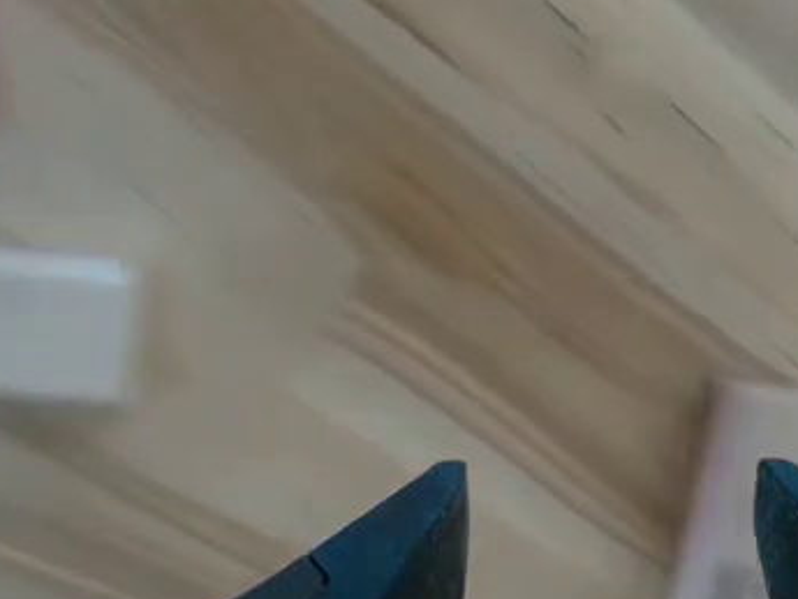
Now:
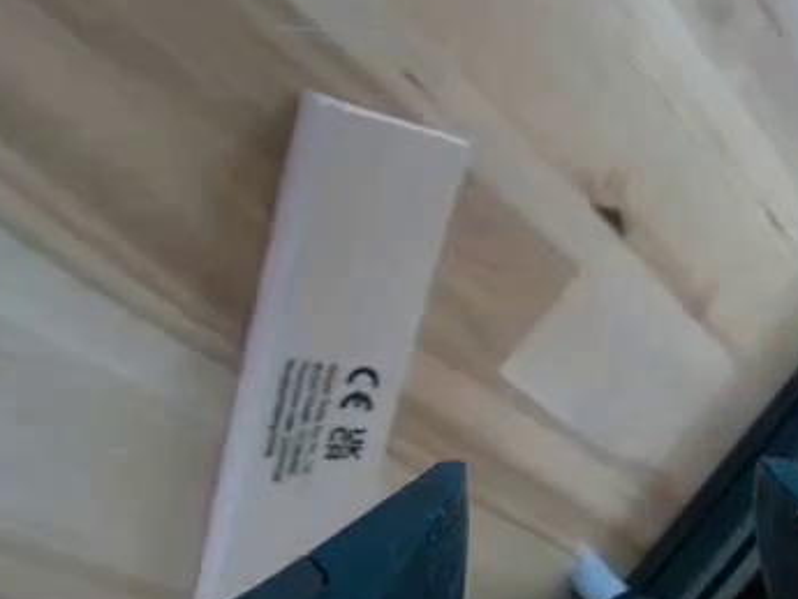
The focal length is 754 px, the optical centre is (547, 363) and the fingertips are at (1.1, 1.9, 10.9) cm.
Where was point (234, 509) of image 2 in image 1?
out of view
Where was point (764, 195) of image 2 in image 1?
out of view
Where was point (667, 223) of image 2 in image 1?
out of view
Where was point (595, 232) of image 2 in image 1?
out of view
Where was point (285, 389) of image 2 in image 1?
[718, 585]
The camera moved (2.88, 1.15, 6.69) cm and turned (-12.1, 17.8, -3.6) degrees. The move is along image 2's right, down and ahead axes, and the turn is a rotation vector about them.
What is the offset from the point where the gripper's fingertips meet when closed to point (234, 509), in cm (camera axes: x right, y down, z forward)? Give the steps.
Match in image 1: out of view, so can't triangulate
Depth by eye ≈ 15.7 cm
Right of the camera = (x - centre x) * depth / focal length = (234 - 547) * 15.7 / 754 = -6.5 cm
Down from the camera = (y - centre y) * depth / focal length = (509 - 363) * 15.7 / 754 = 3.0 cm
Offset = (right, down, depth) - fingertips = (-6.5, 3.0, 15.7) - (1.1, 1.9, 10.9) = (-7.6, 1.1, 4.8) cm
Between the fingers? no
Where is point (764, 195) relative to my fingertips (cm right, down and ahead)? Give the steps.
Match in image 1: out of view, so can't triangulate
Depth by eye ≈ 20.7 cm
Right of the camera = (x - centre x) * depth / focal length = (764 - 547) * 20.7 / 754 = 6.0 cm
Down from the camera = (y - centre y) * depth / focal length = (195 - 363) * 20.7 / 754 = -4.6 cm
Offset = (right, down, depth) - fingertips = (6.0, -4.6, 20.7) - (1.1, 1.9, 10.9) = (4.9, -6.5, 9.8) cm
Between the fingers? no
